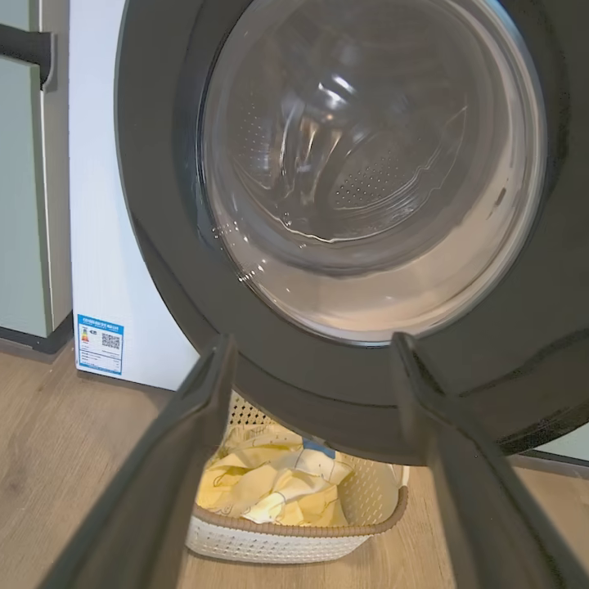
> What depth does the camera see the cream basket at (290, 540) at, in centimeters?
44.0
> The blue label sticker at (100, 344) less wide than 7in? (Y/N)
Y
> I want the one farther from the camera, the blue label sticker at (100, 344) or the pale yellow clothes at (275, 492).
blue label sticker
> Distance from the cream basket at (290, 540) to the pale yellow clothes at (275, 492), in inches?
2.4
